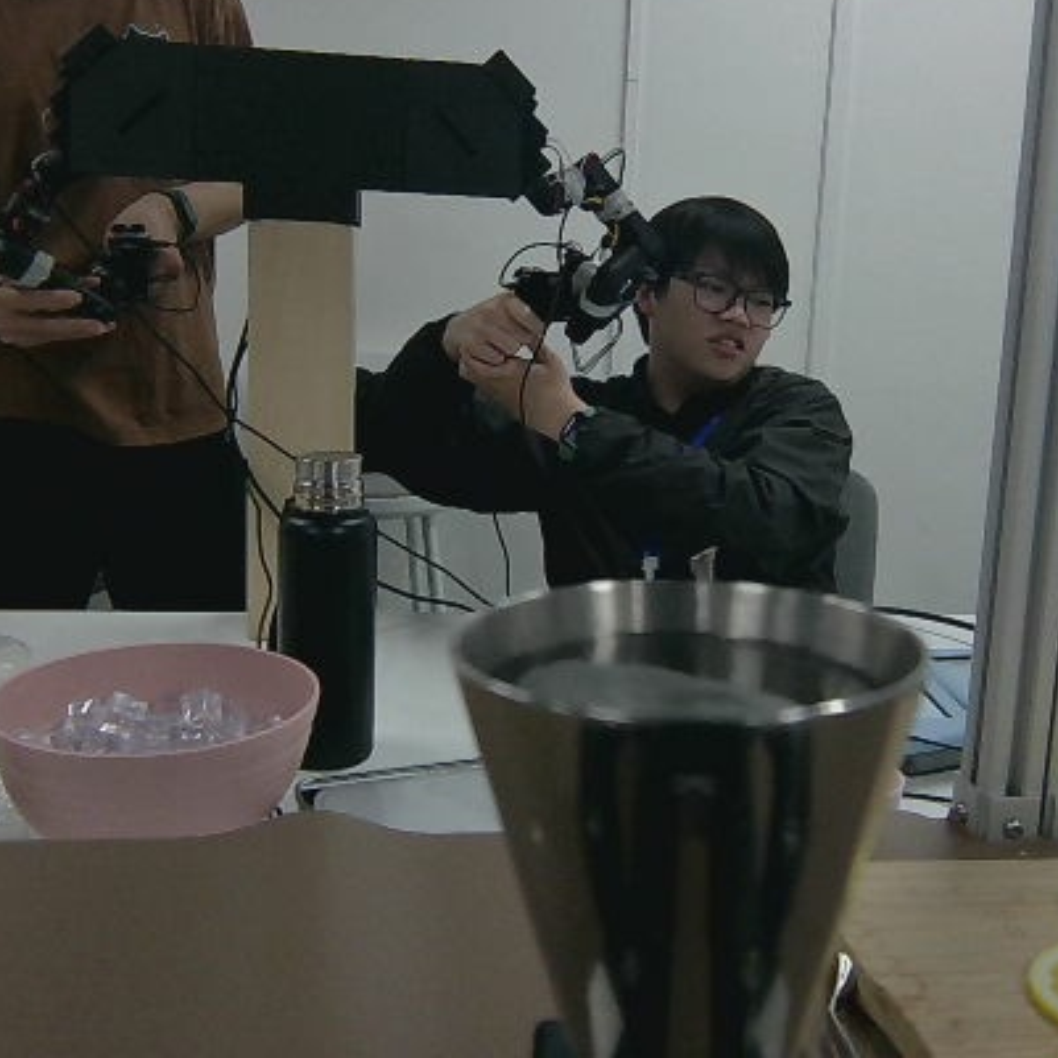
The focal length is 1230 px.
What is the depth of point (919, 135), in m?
2.605
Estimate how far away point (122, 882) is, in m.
0.526
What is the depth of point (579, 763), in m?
0.189
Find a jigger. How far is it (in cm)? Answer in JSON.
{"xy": [692, 742], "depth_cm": 17.6}
